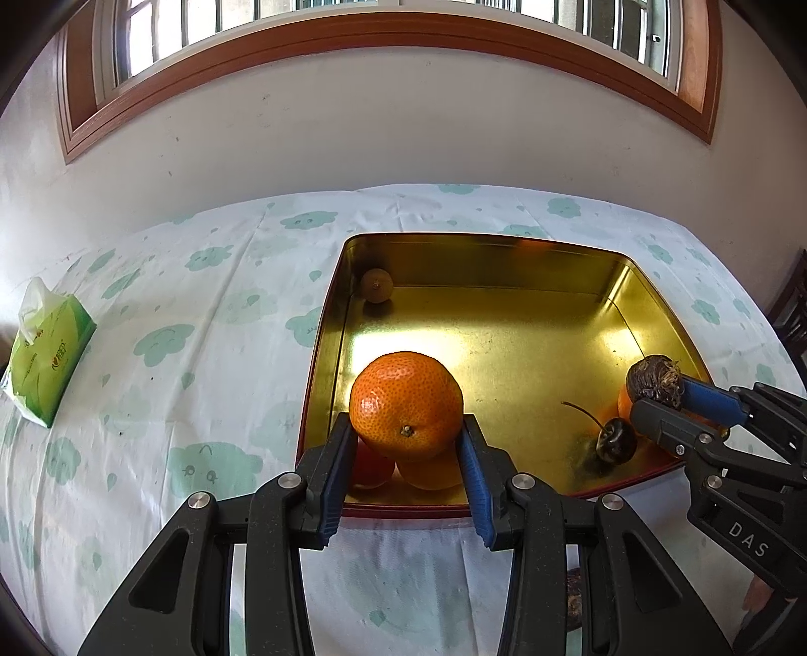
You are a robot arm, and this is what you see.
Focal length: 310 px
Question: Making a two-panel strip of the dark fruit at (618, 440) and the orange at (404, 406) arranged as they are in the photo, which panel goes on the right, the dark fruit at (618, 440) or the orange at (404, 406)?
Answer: the dark fruit

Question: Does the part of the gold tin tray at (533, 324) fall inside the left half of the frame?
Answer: no

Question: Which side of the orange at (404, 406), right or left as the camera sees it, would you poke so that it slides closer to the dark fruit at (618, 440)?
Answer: left

